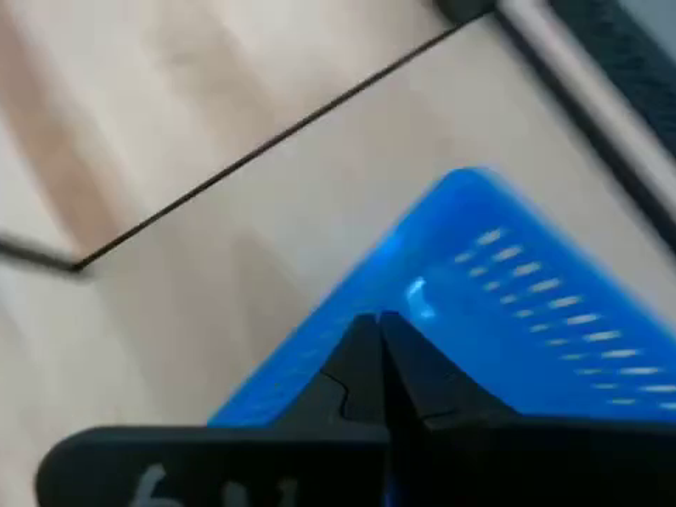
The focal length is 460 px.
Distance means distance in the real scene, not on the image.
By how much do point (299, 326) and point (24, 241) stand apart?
0.543 feet

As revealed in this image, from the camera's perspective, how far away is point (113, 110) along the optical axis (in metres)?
0.243

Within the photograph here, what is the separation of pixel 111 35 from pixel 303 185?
6.26 inches

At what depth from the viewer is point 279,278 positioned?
7.14 inches

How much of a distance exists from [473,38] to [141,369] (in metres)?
0.217

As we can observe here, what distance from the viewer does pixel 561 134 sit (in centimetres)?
18.4

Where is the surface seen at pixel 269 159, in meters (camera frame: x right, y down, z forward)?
(-0.029, -0.039, 0.188)

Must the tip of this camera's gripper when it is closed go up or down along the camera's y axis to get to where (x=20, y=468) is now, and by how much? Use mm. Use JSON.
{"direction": "down", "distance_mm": 89}

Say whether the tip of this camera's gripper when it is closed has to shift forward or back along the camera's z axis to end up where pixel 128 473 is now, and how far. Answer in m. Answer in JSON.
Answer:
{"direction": "back", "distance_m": 0.076}

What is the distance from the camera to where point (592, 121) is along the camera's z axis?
206 mm

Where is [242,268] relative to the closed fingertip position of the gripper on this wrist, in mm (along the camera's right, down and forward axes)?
(-46, -13, 73)

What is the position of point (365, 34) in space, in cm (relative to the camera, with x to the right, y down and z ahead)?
(1.4, -11.5, 23.7)

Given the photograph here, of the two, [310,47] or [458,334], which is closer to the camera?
[458,334]

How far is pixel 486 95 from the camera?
0.187 meters

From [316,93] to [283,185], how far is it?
74 mm

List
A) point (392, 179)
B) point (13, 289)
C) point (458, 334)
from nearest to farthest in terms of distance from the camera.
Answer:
point (458, 334) → point (392, 179) → point (13, 289)

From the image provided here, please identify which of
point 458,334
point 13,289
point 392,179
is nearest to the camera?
point 458,334

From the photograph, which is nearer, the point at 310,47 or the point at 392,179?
the point at 392,179

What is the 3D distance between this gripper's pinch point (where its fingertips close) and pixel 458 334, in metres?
0.061

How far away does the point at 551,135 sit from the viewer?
184 mm

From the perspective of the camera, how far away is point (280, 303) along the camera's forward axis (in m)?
0.180

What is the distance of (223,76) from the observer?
0.241m

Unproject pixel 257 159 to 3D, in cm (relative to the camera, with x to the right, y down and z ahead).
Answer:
(-3.4, -3.9, 18.9)

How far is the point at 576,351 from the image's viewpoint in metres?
0.148

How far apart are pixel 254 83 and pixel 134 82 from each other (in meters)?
0.067

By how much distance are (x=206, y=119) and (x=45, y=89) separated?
9.6 cm

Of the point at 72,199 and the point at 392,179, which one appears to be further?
the point at 72,199
